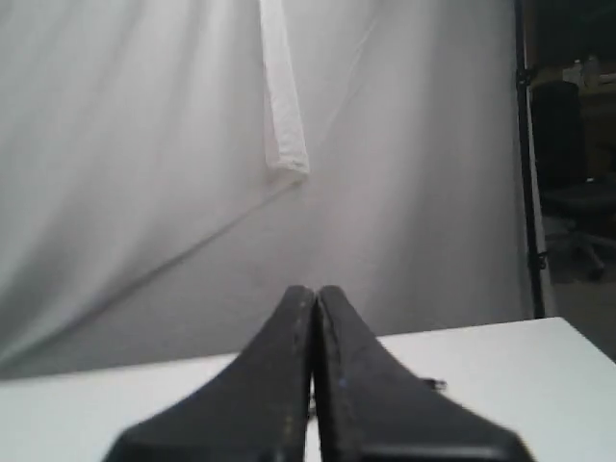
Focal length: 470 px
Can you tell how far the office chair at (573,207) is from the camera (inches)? It's 110.6 inches away.
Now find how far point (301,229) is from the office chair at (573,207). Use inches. Approximately 90.8 inches.
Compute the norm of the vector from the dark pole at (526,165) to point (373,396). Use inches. Close to 45.0 inches.
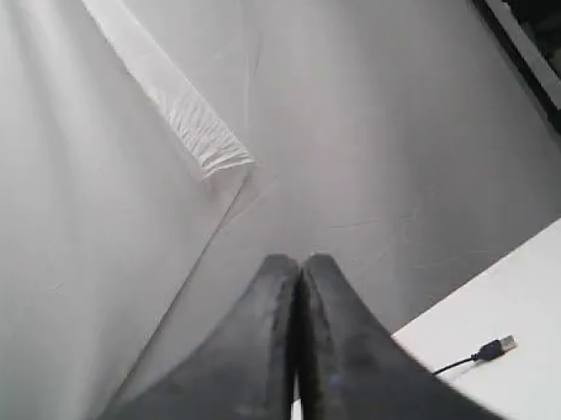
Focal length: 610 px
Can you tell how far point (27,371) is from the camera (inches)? It's 43.8 inches away.
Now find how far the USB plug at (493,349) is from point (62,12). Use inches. Approximately 33.2 inches.
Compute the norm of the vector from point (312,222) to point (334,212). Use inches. Close to 1.8 inches.
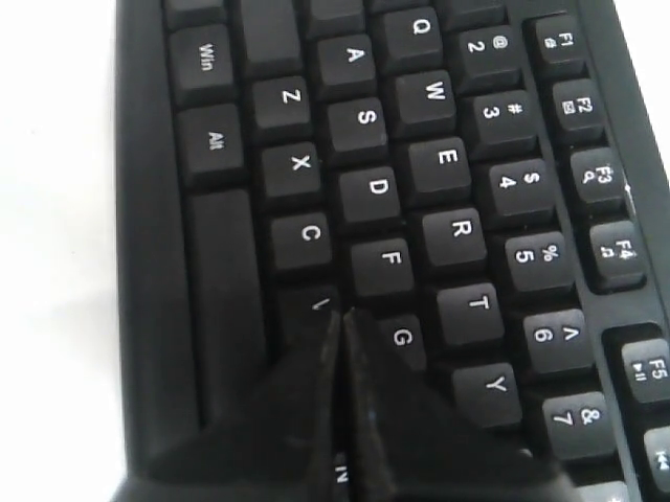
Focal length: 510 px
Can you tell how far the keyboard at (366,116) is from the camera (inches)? It's 5.3 inches away.
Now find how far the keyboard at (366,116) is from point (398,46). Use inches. Approximately 0.9 inches.
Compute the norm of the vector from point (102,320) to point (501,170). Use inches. Close to 4.5 inches.
